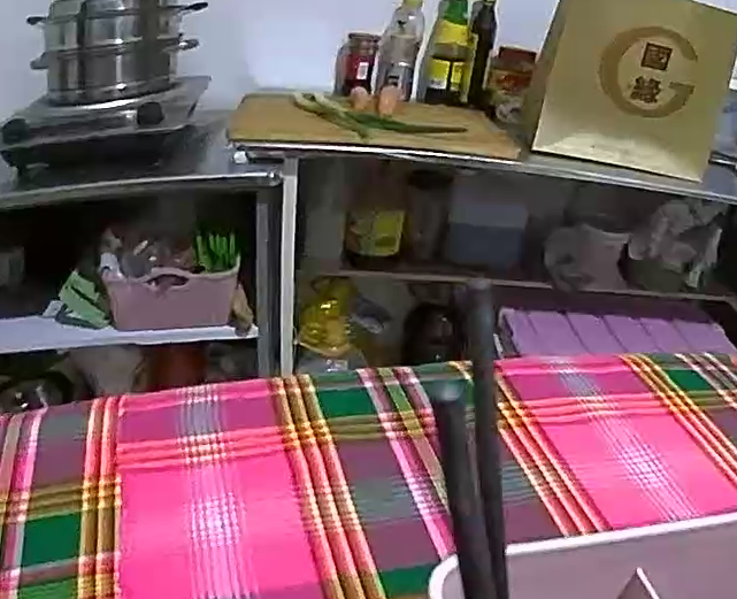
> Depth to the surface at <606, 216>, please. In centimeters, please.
Roughly 152.0 cm.
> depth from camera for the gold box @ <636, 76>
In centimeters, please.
102.2 cm or so.
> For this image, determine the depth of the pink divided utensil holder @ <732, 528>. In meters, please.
0.198 m.
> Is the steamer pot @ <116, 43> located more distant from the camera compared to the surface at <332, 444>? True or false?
True
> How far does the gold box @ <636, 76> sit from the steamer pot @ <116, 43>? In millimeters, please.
I get 814 mm.
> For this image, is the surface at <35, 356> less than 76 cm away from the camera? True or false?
False
